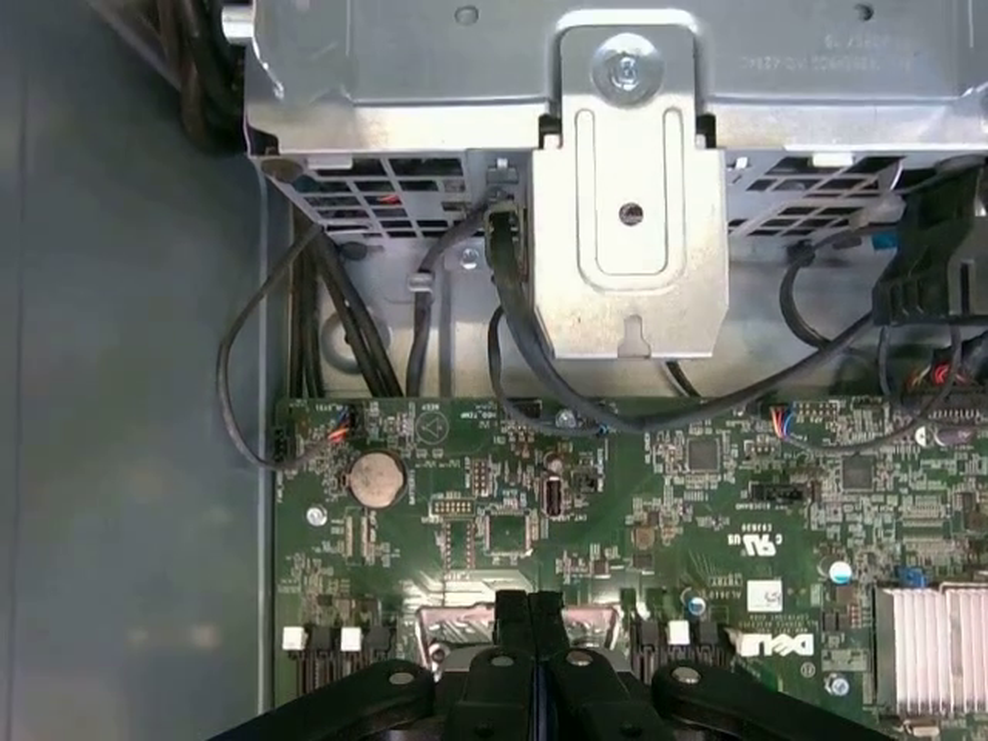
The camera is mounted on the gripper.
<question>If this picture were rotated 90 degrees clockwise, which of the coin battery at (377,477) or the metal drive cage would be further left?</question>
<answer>the coin battery</answer>
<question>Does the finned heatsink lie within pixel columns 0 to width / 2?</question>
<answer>no</answer>
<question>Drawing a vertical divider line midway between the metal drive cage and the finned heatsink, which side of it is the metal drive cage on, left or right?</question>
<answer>left</answer>
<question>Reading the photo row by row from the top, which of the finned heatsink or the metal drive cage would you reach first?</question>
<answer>the metal drive cage</answer>
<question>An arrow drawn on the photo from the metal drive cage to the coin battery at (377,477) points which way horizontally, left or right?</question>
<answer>left</answer>
